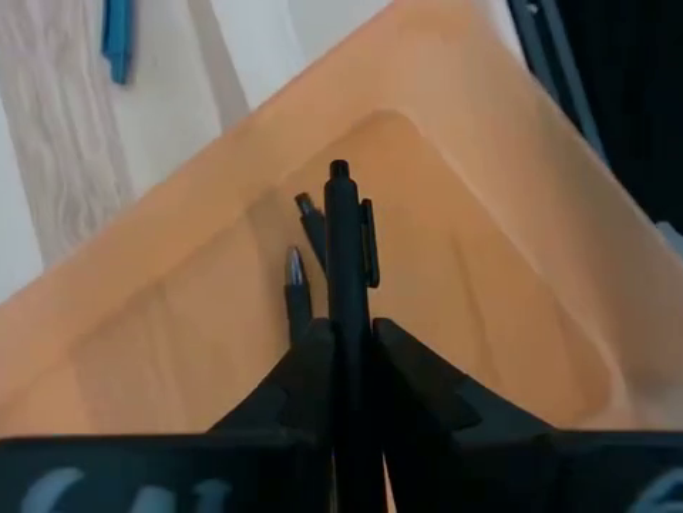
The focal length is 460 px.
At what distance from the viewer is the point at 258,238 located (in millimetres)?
203

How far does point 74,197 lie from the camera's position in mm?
195

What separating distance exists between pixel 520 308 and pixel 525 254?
24 mm

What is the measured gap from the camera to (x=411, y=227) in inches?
8.24

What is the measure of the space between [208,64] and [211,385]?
5.64 inches

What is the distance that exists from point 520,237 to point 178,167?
0.16 m

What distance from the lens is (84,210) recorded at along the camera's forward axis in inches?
7.69

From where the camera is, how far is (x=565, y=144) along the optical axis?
219 millimetres

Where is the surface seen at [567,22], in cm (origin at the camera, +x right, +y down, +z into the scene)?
(10.6, -11.0, 22.5)

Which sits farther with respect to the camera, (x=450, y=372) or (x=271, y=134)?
(x=271, y=134)

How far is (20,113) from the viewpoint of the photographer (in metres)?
0.20

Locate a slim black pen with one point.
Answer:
(340, 244)

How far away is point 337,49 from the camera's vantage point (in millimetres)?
212

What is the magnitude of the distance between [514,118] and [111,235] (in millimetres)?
190

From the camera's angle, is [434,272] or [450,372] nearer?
[450,372]

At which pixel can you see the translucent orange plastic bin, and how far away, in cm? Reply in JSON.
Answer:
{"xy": [490, 271], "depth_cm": 21.1}

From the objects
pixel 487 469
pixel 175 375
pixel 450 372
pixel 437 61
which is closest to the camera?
pixel 487 469

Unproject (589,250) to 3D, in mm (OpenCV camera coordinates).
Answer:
(109, -3, 211)

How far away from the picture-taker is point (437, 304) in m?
0.21
